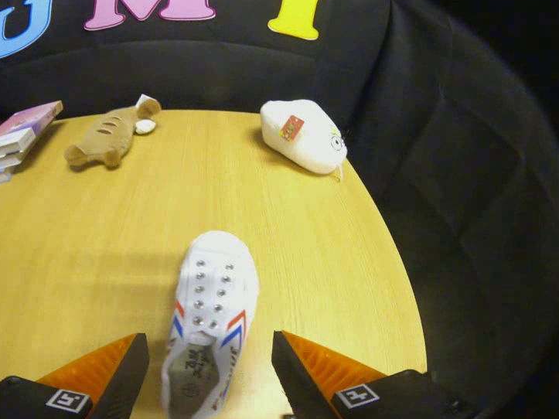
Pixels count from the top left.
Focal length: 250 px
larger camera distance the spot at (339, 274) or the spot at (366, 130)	The spot at (366, 130).
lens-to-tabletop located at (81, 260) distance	246 mm.
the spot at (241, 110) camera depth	755 mm.
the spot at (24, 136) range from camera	289 mm.
